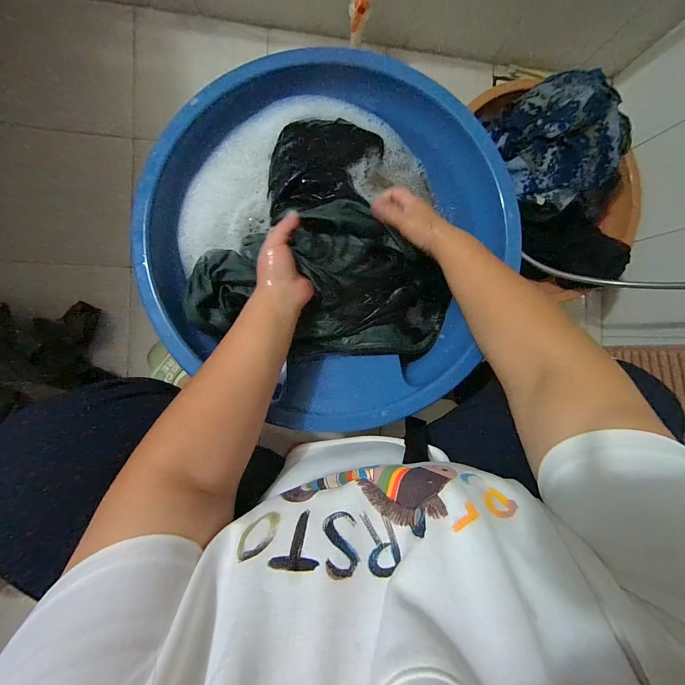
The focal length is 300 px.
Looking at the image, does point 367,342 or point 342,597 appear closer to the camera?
point 342,597

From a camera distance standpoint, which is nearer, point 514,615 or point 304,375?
point 514,615

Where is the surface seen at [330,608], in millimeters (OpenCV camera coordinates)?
(-7, 154, 172)

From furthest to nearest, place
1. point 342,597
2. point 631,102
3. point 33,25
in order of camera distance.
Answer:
point 631,102 > point 33,25 > point 342,597

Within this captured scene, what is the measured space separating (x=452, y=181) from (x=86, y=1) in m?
0.901

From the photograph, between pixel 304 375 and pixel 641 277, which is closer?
pixel 304 375

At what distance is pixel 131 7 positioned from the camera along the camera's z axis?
686 millimetres

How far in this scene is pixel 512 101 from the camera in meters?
0.578

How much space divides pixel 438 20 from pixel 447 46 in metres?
0.063

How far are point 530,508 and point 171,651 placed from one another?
22.7cm

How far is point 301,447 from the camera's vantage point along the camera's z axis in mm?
387

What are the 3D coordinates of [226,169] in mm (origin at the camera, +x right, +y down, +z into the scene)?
(-166, -248, 425)

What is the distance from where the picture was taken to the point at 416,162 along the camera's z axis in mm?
464

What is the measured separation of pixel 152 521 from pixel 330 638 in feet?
0.493

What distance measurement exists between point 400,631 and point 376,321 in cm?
31.7

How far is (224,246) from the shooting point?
42.3cm

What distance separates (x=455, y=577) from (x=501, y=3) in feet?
3.674

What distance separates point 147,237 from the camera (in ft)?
1.234

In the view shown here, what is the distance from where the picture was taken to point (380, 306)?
0.409m

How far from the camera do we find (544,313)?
284mm

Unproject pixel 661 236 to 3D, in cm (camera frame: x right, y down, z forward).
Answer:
(90.7, -30.1, 84.6)

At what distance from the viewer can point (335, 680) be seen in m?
0.149

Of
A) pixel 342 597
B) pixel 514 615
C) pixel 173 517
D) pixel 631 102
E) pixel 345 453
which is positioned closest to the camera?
pixel 514 615
